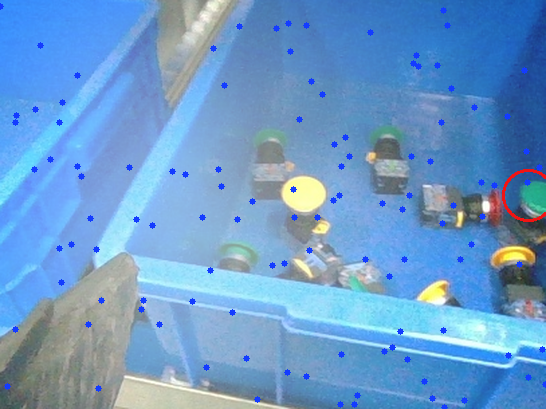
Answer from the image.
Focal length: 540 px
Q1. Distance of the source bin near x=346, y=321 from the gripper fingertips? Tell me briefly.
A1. About 19.1 centimetres straight-line.

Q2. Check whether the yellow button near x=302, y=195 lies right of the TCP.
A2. no

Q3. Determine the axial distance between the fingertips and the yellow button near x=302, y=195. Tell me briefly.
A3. 35.5 centimetres forward.

